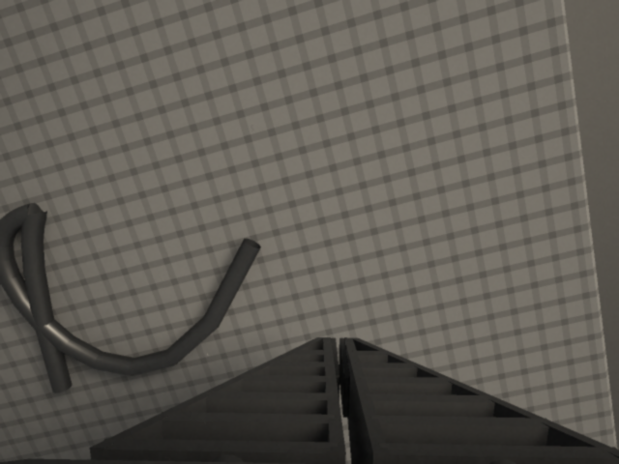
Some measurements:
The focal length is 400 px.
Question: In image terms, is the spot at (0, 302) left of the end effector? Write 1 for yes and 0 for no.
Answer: 1

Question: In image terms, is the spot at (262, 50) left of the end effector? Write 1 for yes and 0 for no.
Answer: 1

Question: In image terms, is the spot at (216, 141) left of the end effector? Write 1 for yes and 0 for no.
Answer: 1

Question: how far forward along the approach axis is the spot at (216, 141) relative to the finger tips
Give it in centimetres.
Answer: 3.5

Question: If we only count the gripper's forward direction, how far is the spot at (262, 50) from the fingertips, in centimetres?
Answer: 3.4

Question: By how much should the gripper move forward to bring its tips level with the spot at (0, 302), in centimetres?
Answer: 3.9

